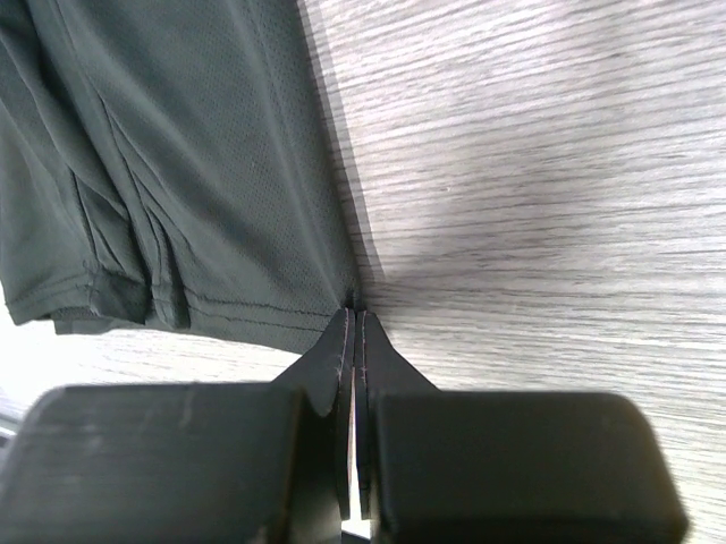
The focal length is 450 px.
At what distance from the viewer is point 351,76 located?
0.13 metres

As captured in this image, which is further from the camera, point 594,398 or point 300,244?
point 300,244

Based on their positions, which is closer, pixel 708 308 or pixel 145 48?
pixel 708 308

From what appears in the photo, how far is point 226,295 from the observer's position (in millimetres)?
186

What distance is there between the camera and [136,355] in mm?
245

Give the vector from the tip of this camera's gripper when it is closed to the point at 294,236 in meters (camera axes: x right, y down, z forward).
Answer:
(-0.022, -0.030, 0.007)

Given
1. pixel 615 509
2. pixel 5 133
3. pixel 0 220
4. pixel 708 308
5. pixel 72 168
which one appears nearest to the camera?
pixel 615 509

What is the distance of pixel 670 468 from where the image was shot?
0.13m

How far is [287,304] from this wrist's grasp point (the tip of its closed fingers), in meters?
0.03

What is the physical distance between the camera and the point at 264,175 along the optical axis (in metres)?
0.15

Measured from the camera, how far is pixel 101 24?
0.516ft

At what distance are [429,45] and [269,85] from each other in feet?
0.17

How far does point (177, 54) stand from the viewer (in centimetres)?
15.0

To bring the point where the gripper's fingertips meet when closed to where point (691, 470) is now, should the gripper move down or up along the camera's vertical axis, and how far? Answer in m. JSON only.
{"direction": "down", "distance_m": 0.038}

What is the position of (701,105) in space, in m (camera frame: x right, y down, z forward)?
(0.071, -0.035, 0.093)

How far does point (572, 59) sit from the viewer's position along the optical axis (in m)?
0.10

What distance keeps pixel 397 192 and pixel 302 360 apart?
60mm

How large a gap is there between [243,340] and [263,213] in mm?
62

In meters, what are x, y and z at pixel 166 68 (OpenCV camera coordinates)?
(-0.070, -0.071, 0.154)

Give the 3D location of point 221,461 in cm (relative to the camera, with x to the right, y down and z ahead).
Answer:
(-1.0, 1.4, 3.2)

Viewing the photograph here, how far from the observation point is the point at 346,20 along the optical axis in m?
0.12

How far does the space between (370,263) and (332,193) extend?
0.03m

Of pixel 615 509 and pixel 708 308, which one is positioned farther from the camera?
pixel 708 308

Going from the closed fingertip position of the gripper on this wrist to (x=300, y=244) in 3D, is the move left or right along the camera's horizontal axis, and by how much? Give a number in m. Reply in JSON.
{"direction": "left", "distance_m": 0.020}

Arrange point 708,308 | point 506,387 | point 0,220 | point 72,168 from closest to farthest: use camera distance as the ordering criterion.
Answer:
point 708,308 < point 506,387 < point 72,168 < point 0,220

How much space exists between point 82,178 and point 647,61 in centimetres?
21.3

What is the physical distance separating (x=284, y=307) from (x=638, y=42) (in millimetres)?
134
